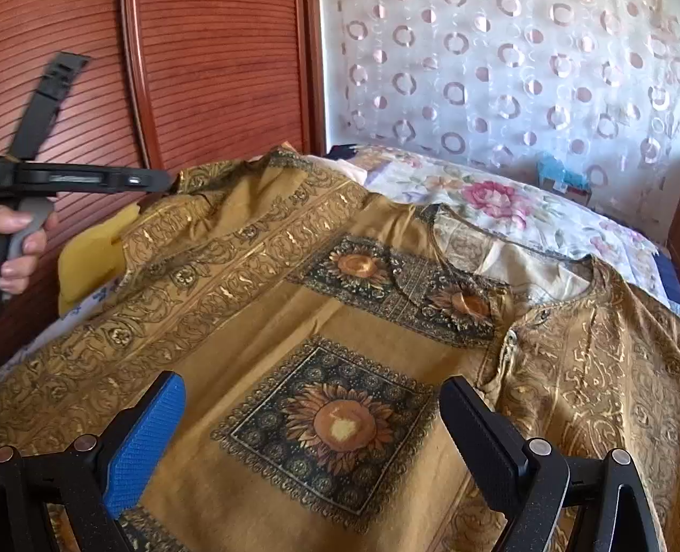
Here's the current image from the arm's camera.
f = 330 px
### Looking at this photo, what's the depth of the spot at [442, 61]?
1.562m

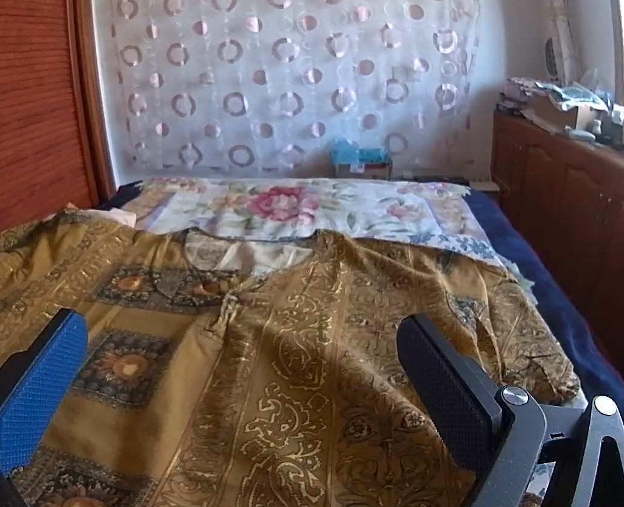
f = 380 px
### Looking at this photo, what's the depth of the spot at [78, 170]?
1.180m

